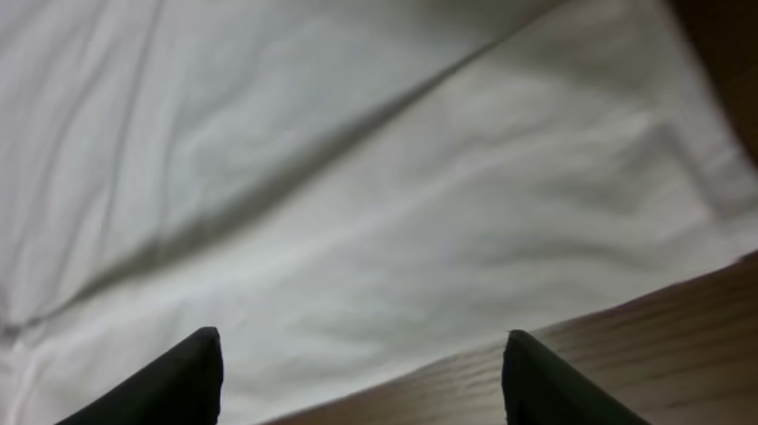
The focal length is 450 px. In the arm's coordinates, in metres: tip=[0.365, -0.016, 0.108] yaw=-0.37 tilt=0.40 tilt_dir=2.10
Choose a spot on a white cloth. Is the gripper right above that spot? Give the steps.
White cloth: at (369, 158)
Spot straight below the gripper: (445, 232)
Error right in the image ≈ -0.036 m
Error up in the image ≈ 0.032 m
Image right, in the arm's axes = (cos(yaw), sin(yaw)) = (cos(-0.37), sin(-0.37)) = (0.932, -0.362)
Image up, in the arm's axes = (-sin(yaw), cos(yaw)) = (0.362, 0.932)
Move = error right × image right + error up × image up = -0.036 × (0.932, -0.362) + 0.032 × (0.362, 0.932) = (-0.022, 0.043) m
Target = tip + move = (0.365, -0.016) + (-0.022, 0.043) = (0.343, 0.027) m
Length of the move = √((-0.022)² + 0.043²) = 0.048 m
Lined up (within 0.02 m)? 0.048 ≥ 0.02, so no
